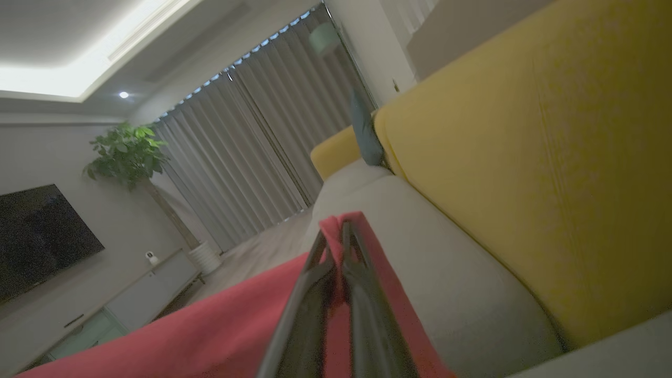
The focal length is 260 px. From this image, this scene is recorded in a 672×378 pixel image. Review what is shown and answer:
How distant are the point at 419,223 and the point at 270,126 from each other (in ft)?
10.425

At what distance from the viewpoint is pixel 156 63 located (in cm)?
290.1

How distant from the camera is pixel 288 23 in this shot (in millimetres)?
3076

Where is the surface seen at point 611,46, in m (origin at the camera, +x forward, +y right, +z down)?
(0.234, 0.267, -0.160)

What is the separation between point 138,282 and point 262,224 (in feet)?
5.883

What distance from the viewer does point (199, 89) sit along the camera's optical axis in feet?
11.046

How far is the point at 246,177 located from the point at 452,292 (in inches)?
141.27

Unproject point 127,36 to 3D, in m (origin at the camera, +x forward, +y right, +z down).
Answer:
(2.506, -2.110, -1.760)

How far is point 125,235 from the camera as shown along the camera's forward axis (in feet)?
8.778

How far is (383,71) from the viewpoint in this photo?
2094 mm

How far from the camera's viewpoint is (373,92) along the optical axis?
2995 mm

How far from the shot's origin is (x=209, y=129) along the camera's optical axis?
3.512 m

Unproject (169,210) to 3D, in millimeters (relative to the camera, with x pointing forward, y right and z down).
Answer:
(3065, -1997, 0)

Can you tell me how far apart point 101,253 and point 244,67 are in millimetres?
2632

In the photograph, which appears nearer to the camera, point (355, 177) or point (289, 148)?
point (355, 177)

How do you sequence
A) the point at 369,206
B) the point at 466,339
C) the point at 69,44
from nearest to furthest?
the point at 466,339
the point at 369,206
the point at 69,44

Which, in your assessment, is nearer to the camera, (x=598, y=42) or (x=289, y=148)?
(x=598, y=42)

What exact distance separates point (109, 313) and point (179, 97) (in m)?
2.743

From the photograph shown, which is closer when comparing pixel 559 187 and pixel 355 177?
pixel 559 187

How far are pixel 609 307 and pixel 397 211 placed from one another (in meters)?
0.575

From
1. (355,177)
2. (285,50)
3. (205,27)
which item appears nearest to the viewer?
(355,177)

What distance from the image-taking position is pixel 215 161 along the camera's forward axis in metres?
3.627

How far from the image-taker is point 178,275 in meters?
2.626
